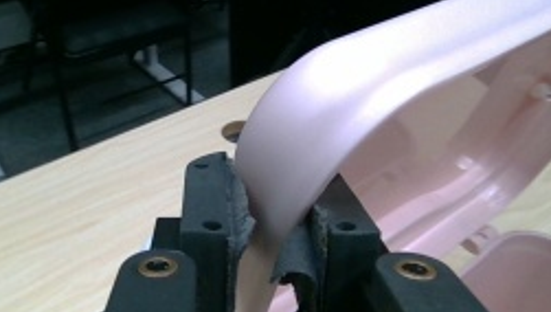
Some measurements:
### Please report the distance between the lens and pixel x=38, y=209. Answer in mm. Roughly is fine. Leave out the unit.
443

### How far away does pixel x=306, y=231 sit from the point where this was shot, in mm? Roughly is fine. Leave out the unit.
90

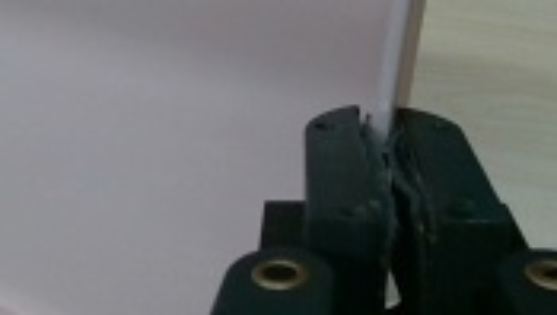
### Please report the distance between the lens and pixel x=211, y=74. Answer in mm. Roughly is fine. Leave out the unit.
173

### How far away does pixel x=112, y=90 sit from the point where this was shot, in mm? Roughly is fine. Leave out the unit.
189

